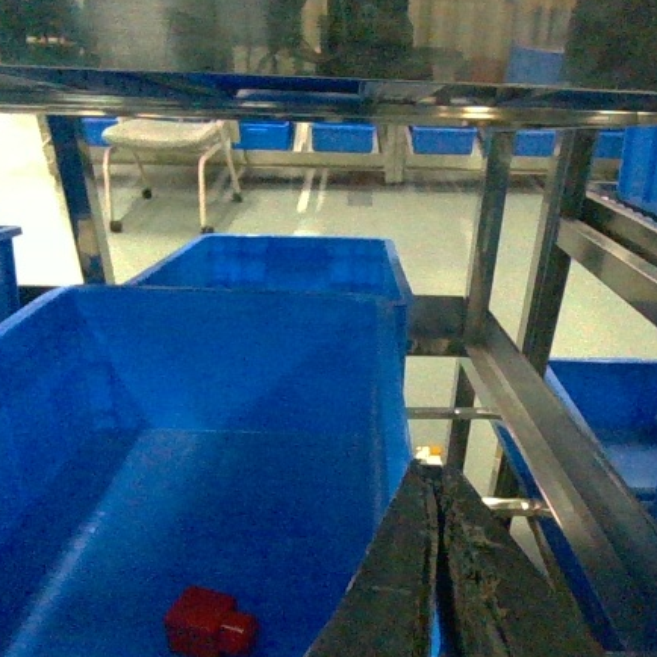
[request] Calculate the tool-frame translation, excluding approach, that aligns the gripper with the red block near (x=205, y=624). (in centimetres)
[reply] left 12.1 centimetres; down 28.4 centimetres
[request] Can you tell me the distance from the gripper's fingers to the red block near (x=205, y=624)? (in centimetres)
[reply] about 35.2 centimetres
